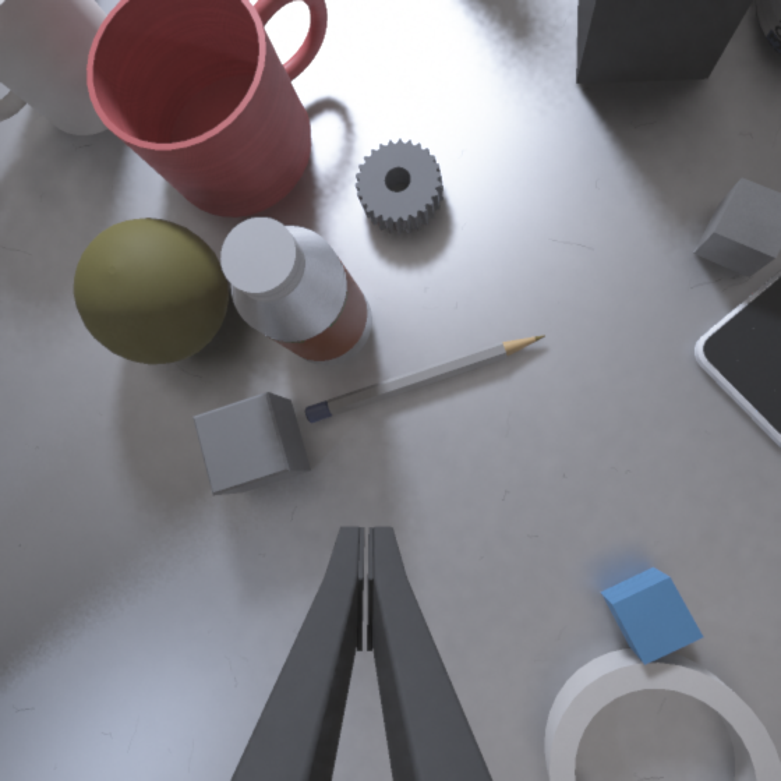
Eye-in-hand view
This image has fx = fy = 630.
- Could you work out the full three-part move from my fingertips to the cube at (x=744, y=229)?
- right 18 cm, up 8 cm and forward 17 cm
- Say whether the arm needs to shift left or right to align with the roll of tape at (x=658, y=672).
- right
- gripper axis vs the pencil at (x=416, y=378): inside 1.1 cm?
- no
